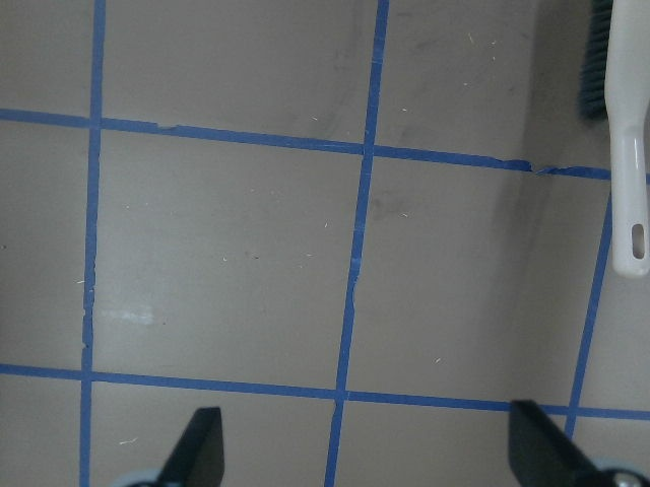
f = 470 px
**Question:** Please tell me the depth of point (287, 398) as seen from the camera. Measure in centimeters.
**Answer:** 46.4 centimeters

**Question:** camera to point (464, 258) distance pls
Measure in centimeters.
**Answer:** 44.8 centimeters

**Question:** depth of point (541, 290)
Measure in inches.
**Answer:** 18.0 inches

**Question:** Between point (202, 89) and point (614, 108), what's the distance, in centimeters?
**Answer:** 34.7 centimeters

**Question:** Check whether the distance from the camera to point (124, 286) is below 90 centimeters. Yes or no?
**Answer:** Yes

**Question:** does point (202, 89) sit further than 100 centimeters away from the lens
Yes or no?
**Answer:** No

